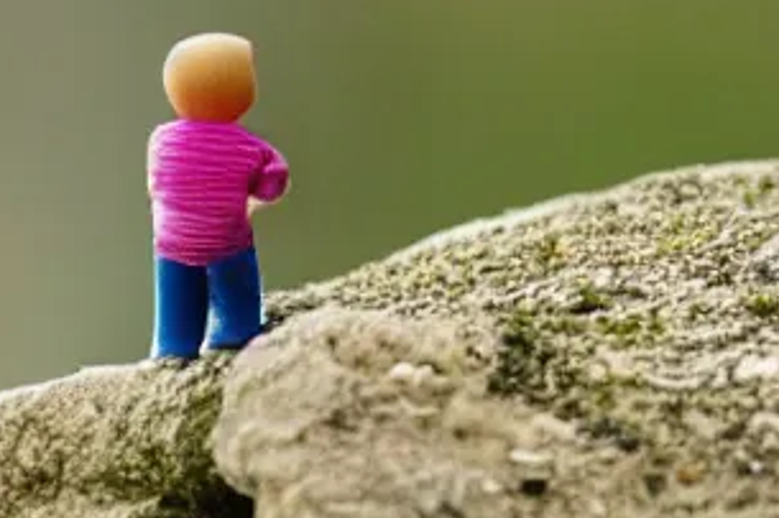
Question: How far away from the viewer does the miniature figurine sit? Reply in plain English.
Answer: Looks like 34.4 centimetres.

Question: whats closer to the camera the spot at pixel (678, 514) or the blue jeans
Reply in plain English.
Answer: The nearer one is the spot at pixel (678, 514).

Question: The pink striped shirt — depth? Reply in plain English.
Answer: Roughly 34.3 centimetres.

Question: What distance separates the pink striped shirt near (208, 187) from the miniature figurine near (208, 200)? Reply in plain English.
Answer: Roughly 0.2 centimetres in a straight line.

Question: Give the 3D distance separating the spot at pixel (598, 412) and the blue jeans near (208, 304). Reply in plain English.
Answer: That's roughly 7.1 centimetres.

